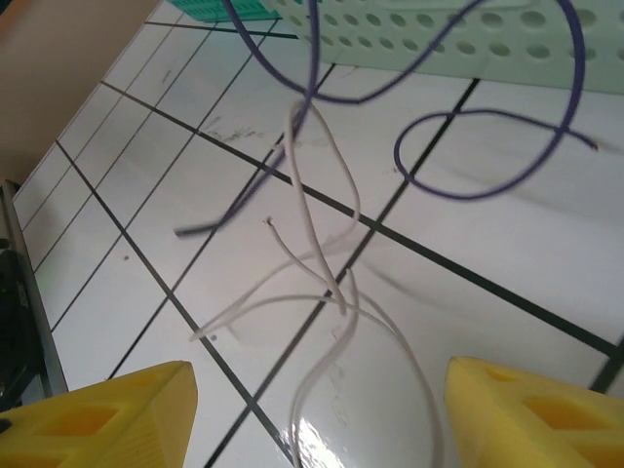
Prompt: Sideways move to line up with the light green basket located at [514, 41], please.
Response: It's 3.0 in to the right.

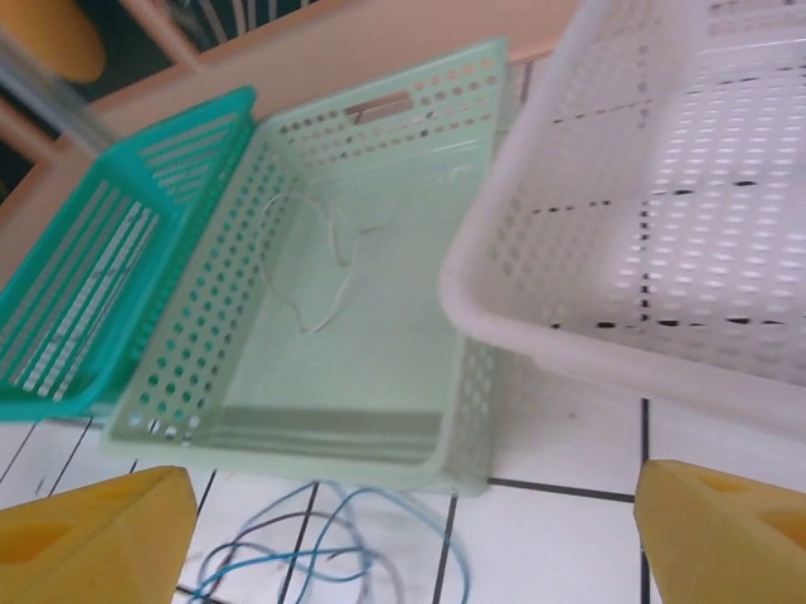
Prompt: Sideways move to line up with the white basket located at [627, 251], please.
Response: It's 5.5 in to the right.

